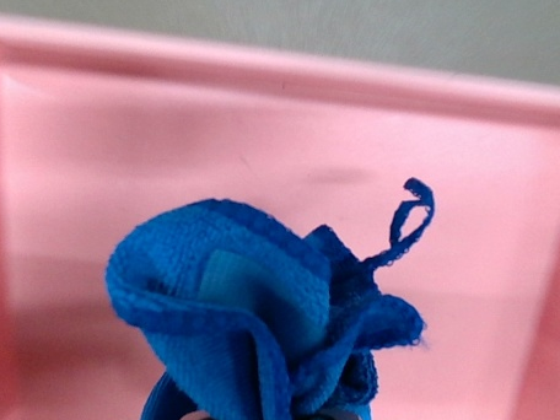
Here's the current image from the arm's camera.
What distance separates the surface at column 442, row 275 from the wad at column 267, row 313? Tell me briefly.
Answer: roughly 19 cm
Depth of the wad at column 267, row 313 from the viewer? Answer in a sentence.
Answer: It's 11 cm away.
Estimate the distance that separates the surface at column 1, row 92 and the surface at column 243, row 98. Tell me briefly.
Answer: Best guess: 12 cm.
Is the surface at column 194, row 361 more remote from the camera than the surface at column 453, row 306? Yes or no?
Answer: no
